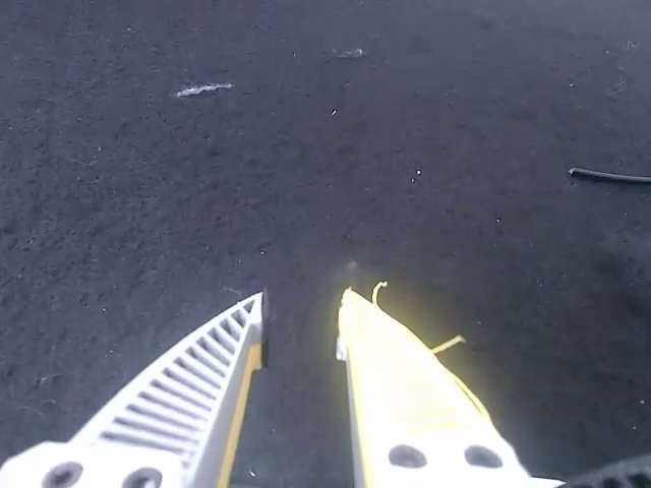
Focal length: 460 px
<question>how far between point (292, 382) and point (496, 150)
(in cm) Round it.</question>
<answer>About 16 cm.</answer>
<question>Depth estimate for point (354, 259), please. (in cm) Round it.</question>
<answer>About 21 cm.</answer>
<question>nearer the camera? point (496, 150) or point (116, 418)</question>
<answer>Point (116, 418).</answer>
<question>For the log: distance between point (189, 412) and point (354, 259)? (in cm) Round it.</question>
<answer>About 14 cm.</answer>
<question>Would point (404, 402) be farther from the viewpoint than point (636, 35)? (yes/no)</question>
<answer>No.</answer>
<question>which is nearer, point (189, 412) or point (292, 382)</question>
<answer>Point (189, 412).</answer>
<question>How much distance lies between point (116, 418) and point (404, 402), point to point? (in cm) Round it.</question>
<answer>About 5 cm.</answer>
